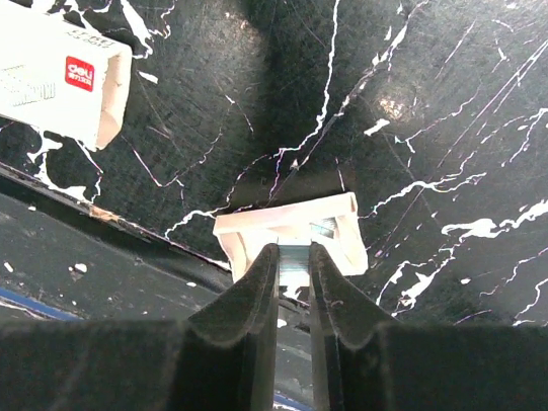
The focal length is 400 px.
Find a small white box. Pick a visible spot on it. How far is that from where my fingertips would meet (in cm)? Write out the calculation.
Where the fingertips would meet: pixel (295, 255), depth: about 14.9 cm
Small white box: pixel (52, 76), depth: about 11.2 cm
Ahead = object depth - fingertip depth = 11.2 - 14.9 = -3.7 cm
Right of the fingertips: about -6.9 cm
Down from the fingertips: about -5.6 cm
Total distance = sqrt(ahead^2 + right^2 + down^2) = sqrt((-3.7)^2 + (-6.9)^2 + (-5.6)^2) = 9.6 cm
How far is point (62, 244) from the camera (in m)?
0.181
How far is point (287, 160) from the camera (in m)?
0.145
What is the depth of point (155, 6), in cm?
11.7
